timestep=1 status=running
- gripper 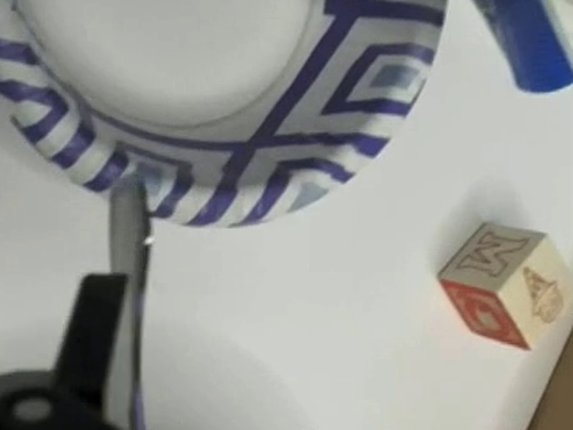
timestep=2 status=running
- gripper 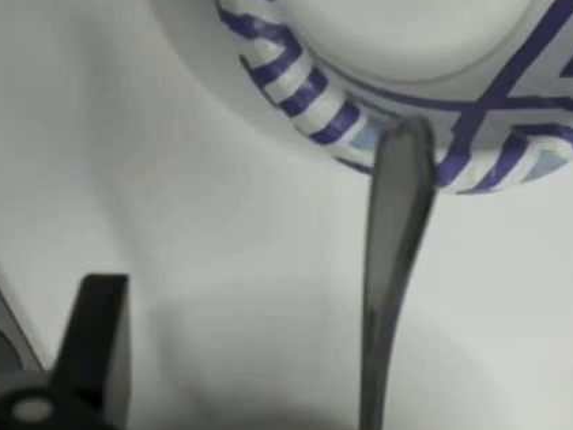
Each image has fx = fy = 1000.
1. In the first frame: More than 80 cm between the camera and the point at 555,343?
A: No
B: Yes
A
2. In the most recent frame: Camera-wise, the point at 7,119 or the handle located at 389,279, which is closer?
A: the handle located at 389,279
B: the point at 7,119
A
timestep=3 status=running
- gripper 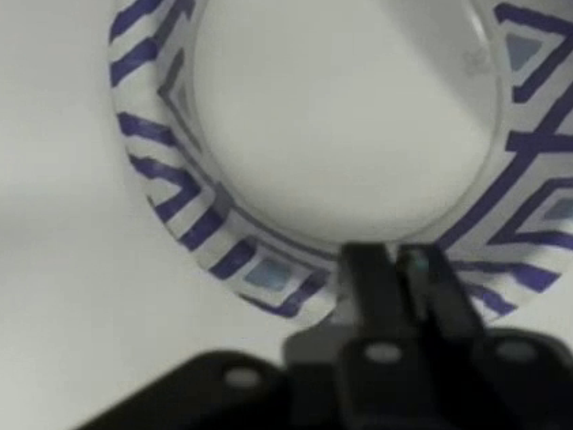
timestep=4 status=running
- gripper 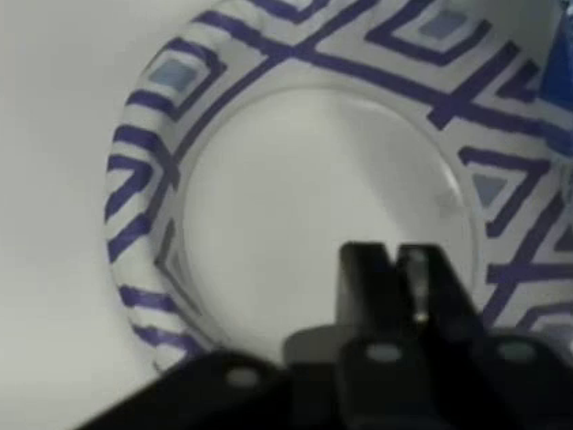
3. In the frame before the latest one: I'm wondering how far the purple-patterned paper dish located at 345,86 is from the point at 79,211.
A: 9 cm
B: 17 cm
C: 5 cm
A
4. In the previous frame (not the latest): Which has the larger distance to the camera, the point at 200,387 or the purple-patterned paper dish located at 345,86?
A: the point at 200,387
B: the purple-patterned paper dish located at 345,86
B
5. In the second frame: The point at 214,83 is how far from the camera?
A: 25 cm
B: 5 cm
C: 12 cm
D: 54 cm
A
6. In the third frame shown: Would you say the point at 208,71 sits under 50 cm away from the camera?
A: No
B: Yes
B
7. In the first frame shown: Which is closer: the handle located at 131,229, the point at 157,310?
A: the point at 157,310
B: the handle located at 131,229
B
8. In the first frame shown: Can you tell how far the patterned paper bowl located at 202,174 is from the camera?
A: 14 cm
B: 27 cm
B
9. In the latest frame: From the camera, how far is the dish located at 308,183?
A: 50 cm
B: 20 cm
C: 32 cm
C
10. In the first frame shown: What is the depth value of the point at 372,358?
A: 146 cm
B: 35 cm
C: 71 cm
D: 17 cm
B
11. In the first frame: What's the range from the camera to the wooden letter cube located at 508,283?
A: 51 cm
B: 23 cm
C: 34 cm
C
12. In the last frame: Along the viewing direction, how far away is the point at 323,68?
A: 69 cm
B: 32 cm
B
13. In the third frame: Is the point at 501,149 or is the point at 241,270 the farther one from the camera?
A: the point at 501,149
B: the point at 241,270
A
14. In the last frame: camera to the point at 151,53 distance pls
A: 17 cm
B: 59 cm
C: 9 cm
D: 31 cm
D
